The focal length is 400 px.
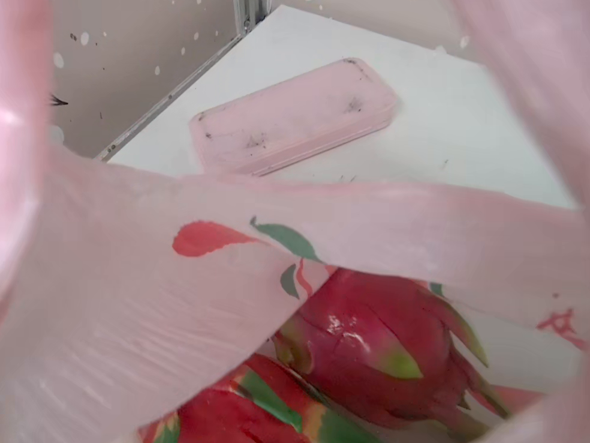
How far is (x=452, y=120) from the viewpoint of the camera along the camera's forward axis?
0.465 m

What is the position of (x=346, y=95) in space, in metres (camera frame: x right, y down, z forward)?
(0.047, -0.118, 0.440)

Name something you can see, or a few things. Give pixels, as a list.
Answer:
- fruit [376, 345]

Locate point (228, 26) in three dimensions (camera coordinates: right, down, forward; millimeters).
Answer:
(-106, -273, 620)

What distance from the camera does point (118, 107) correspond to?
19.68 inches

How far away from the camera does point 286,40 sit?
1.802 feet

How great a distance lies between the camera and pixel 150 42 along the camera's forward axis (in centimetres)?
50.6

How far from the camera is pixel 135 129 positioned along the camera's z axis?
1.753 ft

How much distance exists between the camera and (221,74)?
51.4 cm

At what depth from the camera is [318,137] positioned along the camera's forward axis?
16.38 inches

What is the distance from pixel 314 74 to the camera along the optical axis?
462 millimetres
